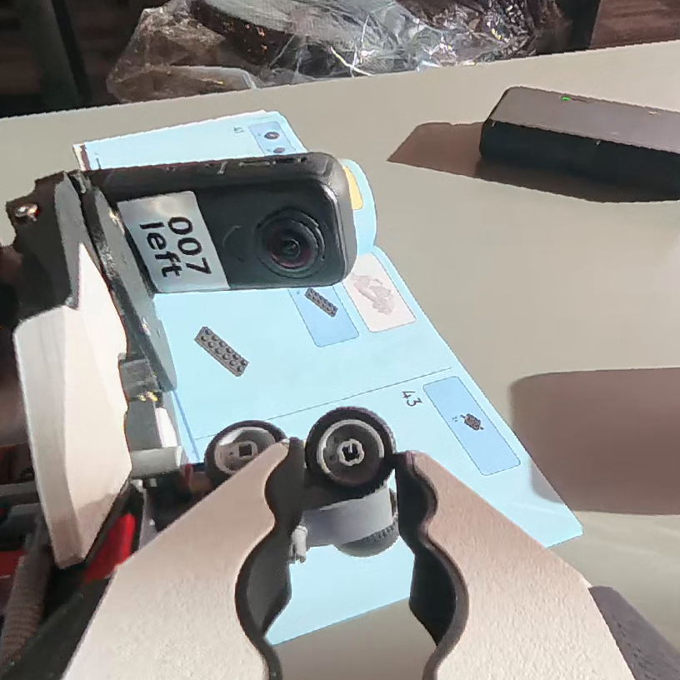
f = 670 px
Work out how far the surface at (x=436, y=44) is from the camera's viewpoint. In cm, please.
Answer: 94.1 cm
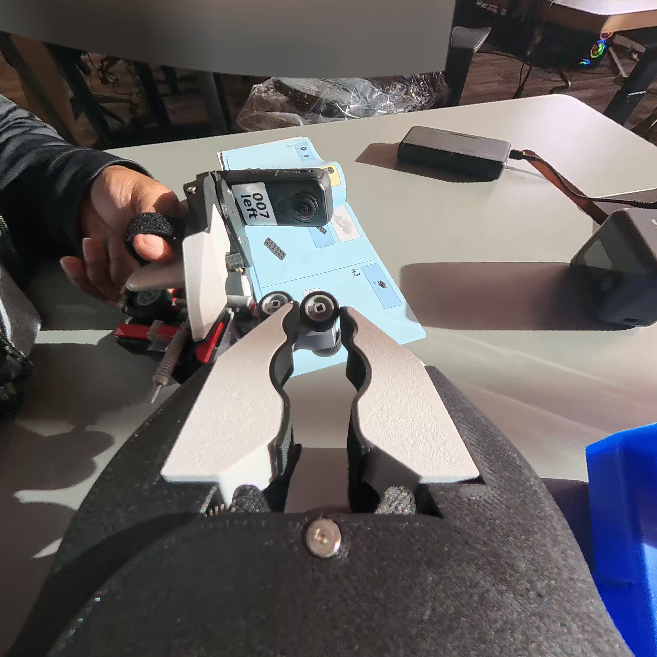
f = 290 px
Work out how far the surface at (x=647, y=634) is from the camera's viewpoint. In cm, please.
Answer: 10.8 cm
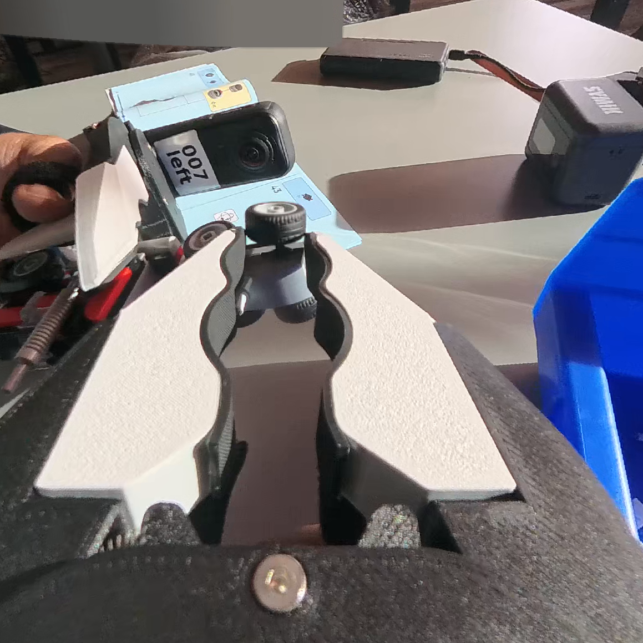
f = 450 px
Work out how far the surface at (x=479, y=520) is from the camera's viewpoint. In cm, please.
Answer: 6.7 cm
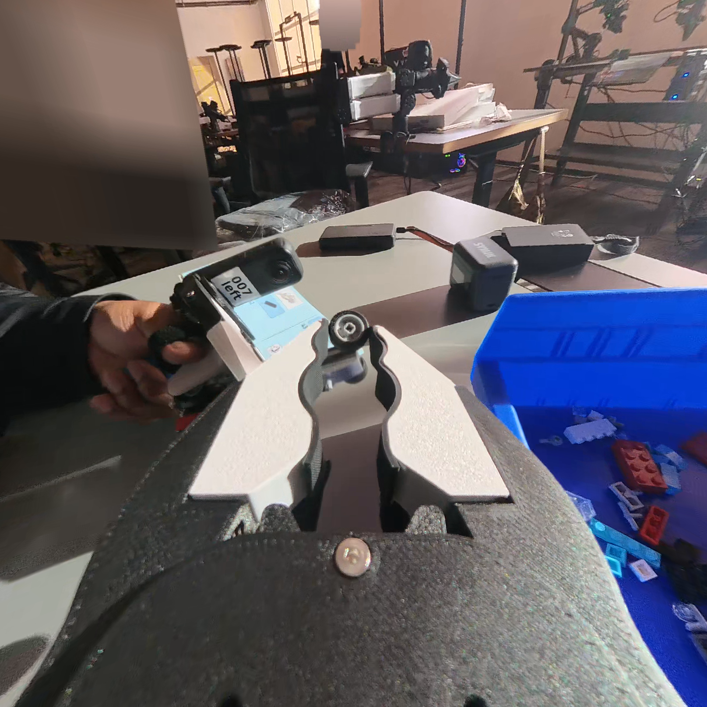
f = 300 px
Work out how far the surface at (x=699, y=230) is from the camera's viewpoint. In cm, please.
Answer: 196.9 cm
